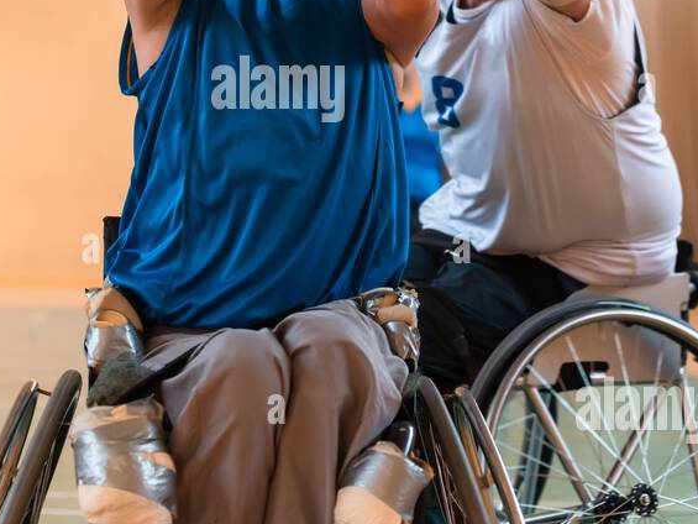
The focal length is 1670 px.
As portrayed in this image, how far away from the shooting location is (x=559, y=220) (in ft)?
8.50

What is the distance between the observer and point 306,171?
74.0 inches

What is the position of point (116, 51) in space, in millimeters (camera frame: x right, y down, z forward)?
(-1776, -1609, 12621)

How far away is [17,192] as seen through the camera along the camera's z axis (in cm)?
1244

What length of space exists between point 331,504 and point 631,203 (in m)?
0.98

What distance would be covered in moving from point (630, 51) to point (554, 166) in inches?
8.2

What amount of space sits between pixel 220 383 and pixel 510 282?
950 millimetres

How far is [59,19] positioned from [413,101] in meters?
8.13

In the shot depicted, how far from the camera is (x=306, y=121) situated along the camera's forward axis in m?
1.89

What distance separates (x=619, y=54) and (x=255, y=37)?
0.78 m

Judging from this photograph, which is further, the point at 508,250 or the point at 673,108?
the point at 673,108

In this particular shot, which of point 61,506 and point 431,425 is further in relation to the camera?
point 61,506

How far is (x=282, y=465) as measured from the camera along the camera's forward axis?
5.78 ft

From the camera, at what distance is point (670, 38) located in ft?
38.9

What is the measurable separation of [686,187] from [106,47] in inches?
173

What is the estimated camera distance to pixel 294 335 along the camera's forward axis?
181 centimetres

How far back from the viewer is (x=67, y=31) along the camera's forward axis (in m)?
12.4

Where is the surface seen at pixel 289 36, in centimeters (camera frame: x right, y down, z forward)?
(-7, -26, 191)

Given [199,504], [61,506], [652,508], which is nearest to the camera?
[199,504]

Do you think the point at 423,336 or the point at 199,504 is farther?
the point at 423,336

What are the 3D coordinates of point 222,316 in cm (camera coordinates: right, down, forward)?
(-14, 6, 189)

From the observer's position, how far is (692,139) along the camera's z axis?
12.0 m

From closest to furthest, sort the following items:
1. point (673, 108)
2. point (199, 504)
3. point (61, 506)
1. point (199, 504)
2. point (61, 506)
3. point (673, 108)
